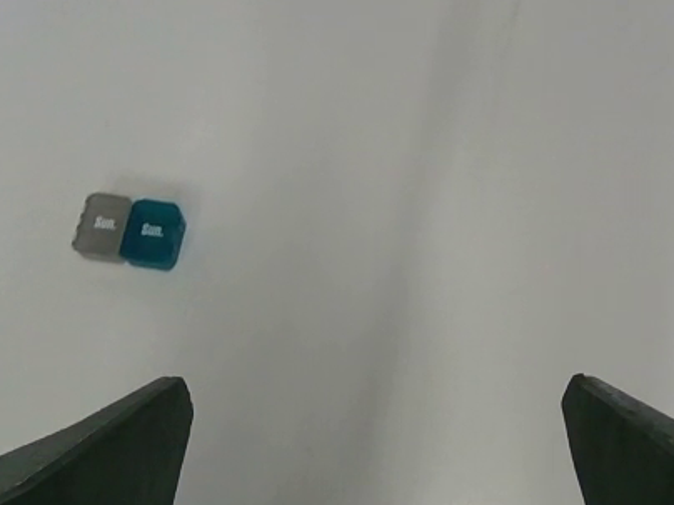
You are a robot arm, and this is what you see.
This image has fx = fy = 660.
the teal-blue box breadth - 3.2 centimetres
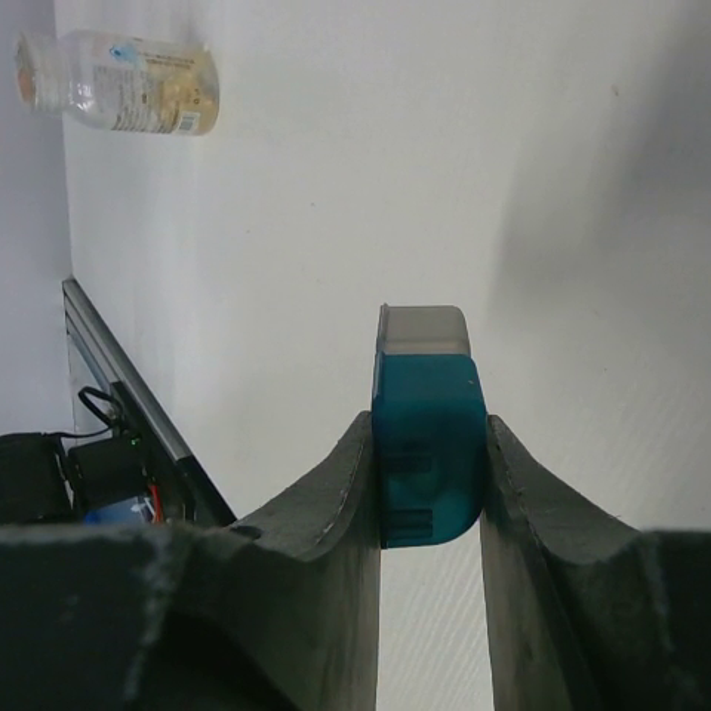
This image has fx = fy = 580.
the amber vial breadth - 4.9 centimetres
